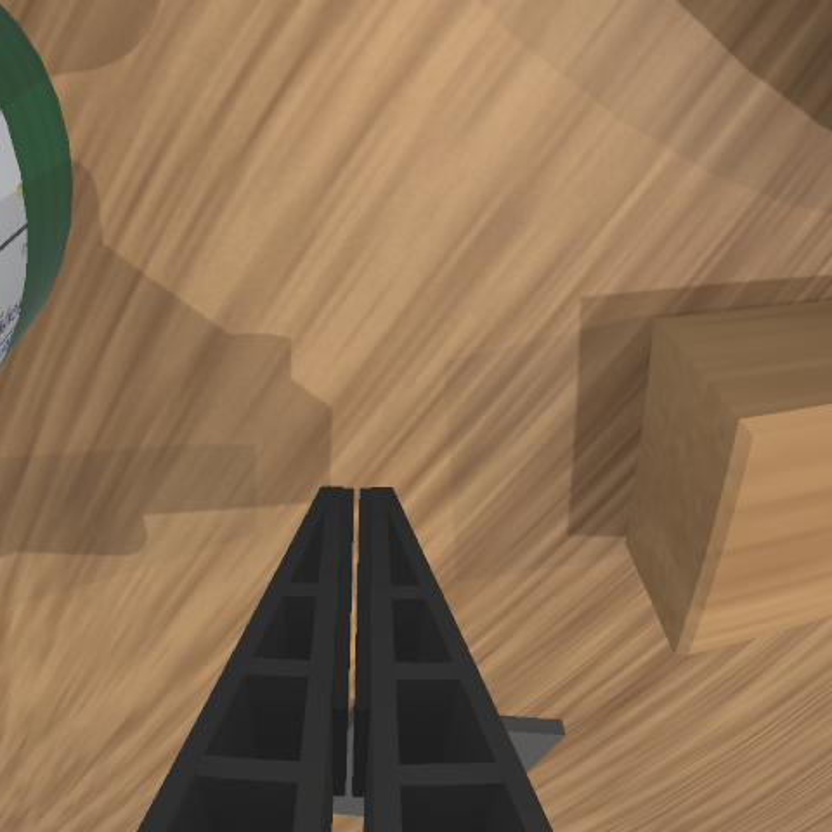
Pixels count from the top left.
The along-axis distance from the fingertips to the point at (451,380) works out to 1.6 centimetres.
To be level with the point at (572,435), the gripper must still advance 1.8 centimetres.
The left/right displacement of the point at (572,435) relative to the tool tip is 3.1 centimetres to the right.
The off-center distance of the point at (451,380) from the gripper centerline is 1.2 centimetres to the right.
